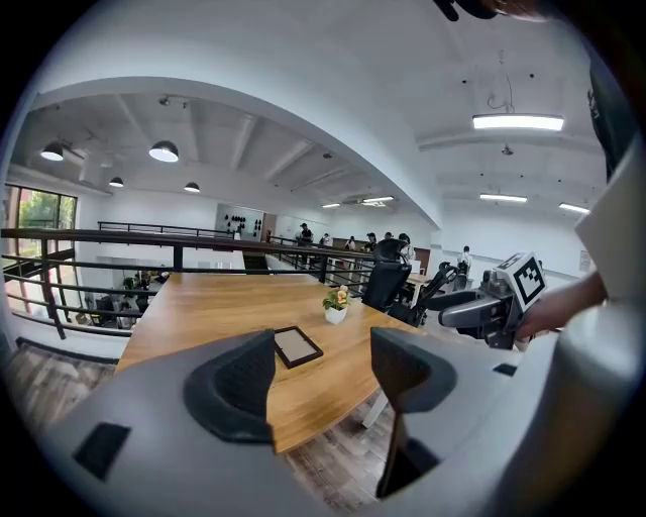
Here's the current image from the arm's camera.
[INFO] pixel x=330, y=177 observed depth (m): 4.77
[INFO] lens-to-pixel x=447, y=197 distance (m): 4.06
[INFO] camera range to pixel x=401, y=324 (m): 0.63
[INFO] pixel x=251, y=207 z distance from camera (m): 5.17
[INFO] distance from camera to pixel x=407, y=230 (m): 5.01
[INFO] extra camera distance pixel x=359, y=223 compared to pixel x=435, y=319 (m): 3.27
[INFO] pixel x=407, y=230 to pixel x=447, y=197 dist (m): 1.83
[INFO] pixel x=251, y=207 ↔ pixel x=401, y=324 distance (m): 5.84
